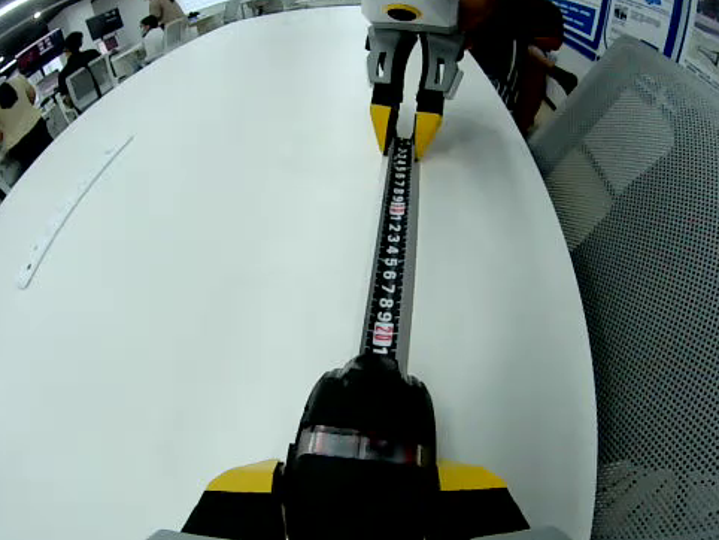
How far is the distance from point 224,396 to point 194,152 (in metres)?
0.315

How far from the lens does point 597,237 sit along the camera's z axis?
0.747 ft

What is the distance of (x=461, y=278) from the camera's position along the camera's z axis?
20.8 centimetres

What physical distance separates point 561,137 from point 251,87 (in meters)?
0.487

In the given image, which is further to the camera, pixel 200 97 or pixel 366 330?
pixel 200 97

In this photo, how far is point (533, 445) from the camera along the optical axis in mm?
139

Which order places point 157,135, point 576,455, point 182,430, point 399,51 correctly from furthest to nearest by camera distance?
point 157,135 > point 399,51 > point 182,430 > point 576,455

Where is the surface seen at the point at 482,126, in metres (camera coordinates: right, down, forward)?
(0.144, -0.178, 0.333)

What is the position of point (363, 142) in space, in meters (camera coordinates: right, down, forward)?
(0.003, -0.134, 0.313)

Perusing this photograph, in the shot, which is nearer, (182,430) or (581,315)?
(182,430)

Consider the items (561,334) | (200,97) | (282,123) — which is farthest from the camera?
(200,97)

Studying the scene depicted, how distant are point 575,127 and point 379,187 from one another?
23.5 cm

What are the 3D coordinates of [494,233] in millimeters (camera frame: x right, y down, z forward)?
(104, -31, 230)

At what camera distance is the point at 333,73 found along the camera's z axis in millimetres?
466

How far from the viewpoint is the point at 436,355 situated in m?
0.177

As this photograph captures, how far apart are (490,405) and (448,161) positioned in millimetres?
224

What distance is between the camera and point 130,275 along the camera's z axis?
0.236 meters

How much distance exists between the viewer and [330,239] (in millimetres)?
235

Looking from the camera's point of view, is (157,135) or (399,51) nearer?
(399,51)

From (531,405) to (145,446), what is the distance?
0.248 metres

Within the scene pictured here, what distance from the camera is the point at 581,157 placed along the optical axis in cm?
26.0

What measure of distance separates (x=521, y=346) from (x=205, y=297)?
0.221 meters

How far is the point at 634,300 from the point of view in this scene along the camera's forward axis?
176mm
